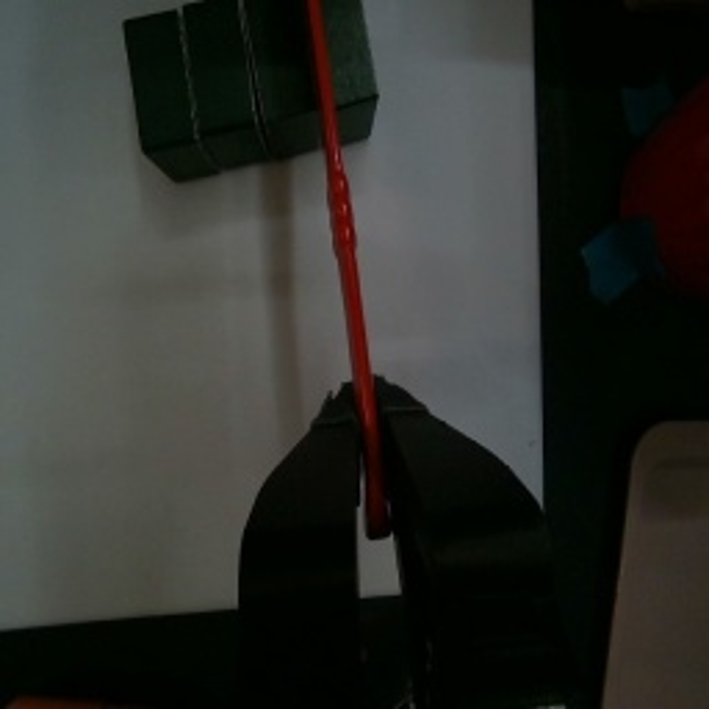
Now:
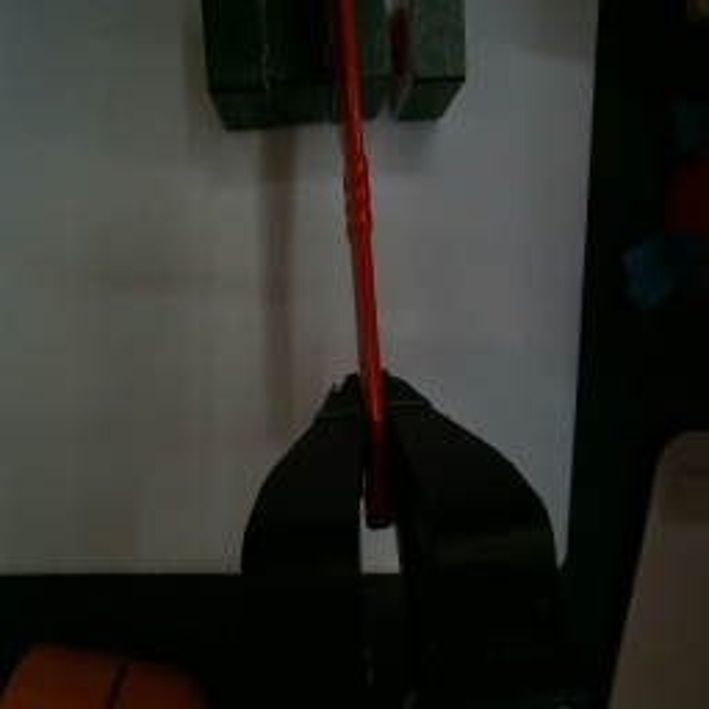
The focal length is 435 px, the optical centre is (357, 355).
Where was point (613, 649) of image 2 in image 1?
[601, 654]
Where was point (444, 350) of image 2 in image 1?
[402, 366]
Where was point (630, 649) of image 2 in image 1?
[618, 653]
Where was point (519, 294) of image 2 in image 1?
[474, 303]
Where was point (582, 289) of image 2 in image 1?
[540, 289]
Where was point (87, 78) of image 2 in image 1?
[44, 151]
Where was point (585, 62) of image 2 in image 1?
[525, 64]
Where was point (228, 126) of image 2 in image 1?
[175, 177]
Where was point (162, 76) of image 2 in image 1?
[113, 139]
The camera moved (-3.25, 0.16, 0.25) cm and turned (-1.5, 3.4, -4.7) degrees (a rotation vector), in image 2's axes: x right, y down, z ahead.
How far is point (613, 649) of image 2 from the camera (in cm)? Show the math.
Match in image 1: (601, 654)
Lens distortion: small, but non-square pixels can throw off triangulation
Depth: about 22.2 cm
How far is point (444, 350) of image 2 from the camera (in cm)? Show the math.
Match in image 1: (402, 366)
Lens distortion: small
Corrected for the turn = (402, 366) rotated by (1.5, -3.4, 4.7) degrees = (375, 357)
Shift in x = 375 - 444 = -69 px
Pixels from centre = 375 - 357 = 18 px
Depth = (focal length * move right - pixels from centre * move ahead) / shift = (435 * (-3.25) - 18 * 0.25) / (-69) = (-1413.75 - 4.5) / (-69) = -1418.25 / (-69) = 20.6 cm
